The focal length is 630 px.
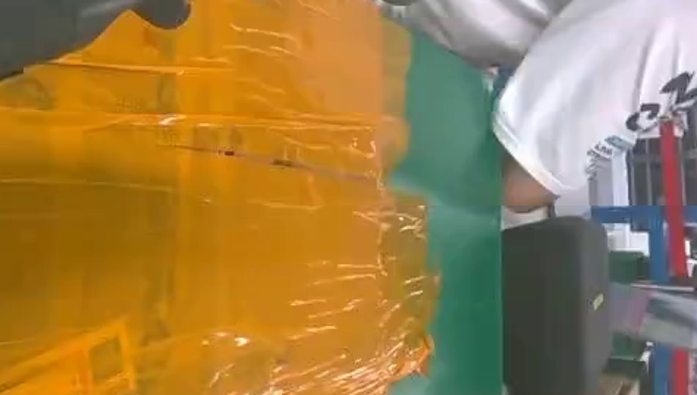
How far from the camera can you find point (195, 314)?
0.325 metres

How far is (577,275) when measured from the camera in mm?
799

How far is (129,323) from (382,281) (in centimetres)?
27.5

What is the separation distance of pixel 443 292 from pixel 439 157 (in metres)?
0.139

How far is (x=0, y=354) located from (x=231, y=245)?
0.468 ft

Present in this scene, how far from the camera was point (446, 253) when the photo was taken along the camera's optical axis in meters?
0.670

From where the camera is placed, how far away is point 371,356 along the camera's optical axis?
1.655 feet

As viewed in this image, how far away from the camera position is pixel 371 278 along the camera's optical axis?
510 millimetres

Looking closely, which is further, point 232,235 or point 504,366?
point 504,366

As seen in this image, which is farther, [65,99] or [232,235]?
[232,235]

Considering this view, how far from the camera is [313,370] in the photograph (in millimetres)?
429

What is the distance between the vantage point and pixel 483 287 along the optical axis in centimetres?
76.2

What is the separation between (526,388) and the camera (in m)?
0.817

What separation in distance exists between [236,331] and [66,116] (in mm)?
158

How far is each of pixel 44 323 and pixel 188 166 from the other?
4.28 inches

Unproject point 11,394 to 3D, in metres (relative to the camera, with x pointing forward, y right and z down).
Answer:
(0.234, -0.131, 0.076)

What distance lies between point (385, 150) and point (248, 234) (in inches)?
8.11

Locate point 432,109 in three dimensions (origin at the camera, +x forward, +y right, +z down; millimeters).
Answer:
(645, 83, -90)

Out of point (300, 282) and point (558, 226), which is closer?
point (300, 282)

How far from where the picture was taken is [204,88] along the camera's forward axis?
1.097 feet

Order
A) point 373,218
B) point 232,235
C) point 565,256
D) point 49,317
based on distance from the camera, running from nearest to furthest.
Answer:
point 49,317 < point 232,235 < point 373,218 < point 565,256

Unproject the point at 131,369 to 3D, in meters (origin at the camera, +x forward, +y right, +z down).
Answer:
(0.286, -0.101, 0.079)

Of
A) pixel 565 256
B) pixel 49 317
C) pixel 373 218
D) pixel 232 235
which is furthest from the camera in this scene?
pixel 565 256
